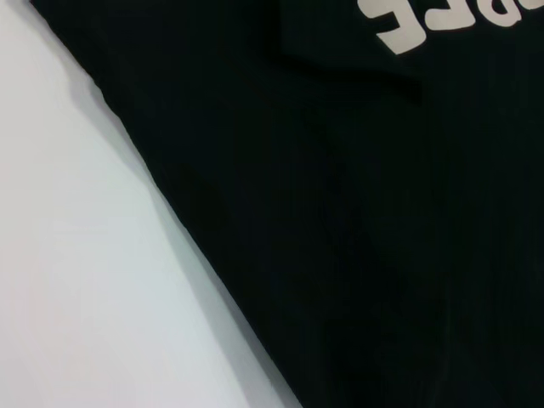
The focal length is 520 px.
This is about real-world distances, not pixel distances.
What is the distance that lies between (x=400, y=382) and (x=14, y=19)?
204 millimetres

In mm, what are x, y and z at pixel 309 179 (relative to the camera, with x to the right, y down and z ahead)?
(18, -11, 218)

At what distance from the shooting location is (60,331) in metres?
0.176

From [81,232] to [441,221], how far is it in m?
0.154

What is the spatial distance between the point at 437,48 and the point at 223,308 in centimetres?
17.3

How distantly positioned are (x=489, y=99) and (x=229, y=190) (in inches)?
6.05

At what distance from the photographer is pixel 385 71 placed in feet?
0.792

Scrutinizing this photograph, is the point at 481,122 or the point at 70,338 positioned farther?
the point at 481,122

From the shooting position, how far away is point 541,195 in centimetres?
26.8

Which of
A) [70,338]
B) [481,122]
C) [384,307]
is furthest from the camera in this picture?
[481,122]

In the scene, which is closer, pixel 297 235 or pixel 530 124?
pixel 297 235

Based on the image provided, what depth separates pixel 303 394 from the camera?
0.647ft

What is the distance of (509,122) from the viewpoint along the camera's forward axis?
0.272 meters

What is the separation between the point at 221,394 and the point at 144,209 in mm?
74

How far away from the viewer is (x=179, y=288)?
0.636ft

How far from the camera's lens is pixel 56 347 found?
174 millimetres

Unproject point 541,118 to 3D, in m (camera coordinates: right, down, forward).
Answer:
(0.149, -0.048, 0.283)

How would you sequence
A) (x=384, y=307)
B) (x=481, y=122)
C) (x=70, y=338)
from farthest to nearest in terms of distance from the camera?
(x=481, y=122), (x=384, y=307), (x=70, y=338)

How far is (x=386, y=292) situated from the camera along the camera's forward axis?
21.5 cm

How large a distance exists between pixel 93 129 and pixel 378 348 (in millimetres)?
140

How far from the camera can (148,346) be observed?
184mm

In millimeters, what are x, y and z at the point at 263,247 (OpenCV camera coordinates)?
(-1, 16, 204)

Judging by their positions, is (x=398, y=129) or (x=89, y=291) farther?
(x=398, y=129)
